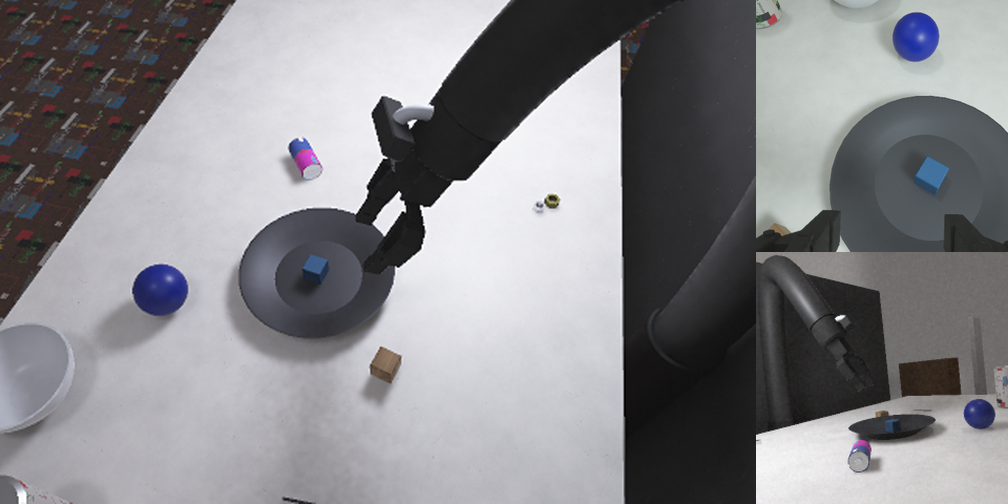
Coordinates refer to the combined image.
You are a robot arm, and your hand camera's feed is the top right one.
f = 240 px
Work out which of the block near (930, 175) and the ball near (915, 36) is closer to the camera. The block.
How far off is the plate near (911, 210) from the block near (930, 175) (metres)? Approximately 0.042 metres.
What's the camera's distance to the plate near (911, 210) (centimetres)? Approximately 24.4 centimetres.
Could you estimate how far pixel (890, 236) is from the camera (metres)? Approximately 0.230 metres.
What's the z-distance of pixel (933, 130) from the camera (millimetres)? Approximately 287 millimetres.
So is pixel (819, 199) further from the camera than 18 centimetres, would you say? Yes.
